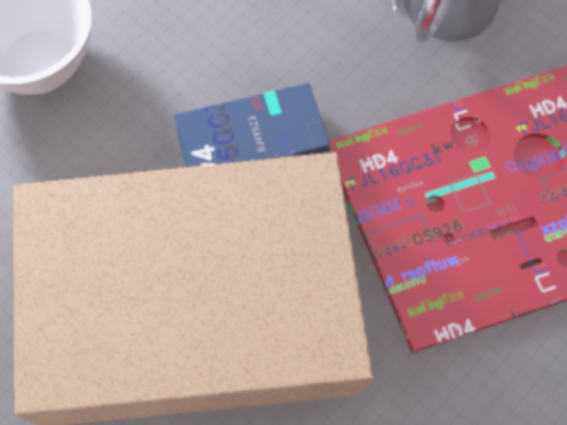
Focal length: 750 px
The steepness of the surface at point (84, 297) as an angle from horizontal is 0°.
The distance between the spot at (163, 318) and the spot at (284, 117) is 17 centimetres.
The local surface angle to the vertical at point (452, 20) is 0°.
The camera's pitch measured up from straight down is 23°.
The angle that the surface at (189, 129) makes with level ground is 1°.
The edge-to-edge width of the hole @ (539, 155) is 4 centimetres.
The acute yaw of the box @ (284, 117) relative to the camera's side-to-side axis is 16°.
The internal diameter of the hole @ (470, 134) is 3 centimetres.
